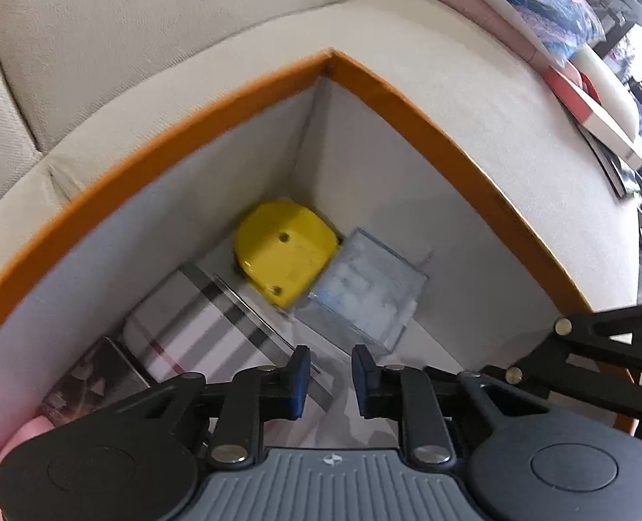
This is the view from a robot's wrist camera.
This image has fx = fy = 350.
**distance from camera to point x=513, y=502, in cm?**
4.0

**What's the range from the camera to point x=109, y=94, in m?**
0.233

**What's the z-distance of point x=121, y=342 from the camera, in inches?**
5.5

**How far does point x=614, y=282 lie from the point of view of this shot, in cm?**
27.3

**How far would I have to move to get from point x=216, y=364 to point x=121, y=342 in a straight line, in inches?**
1.9

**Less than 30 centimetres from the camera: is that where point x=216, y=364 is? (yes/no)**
Yes.

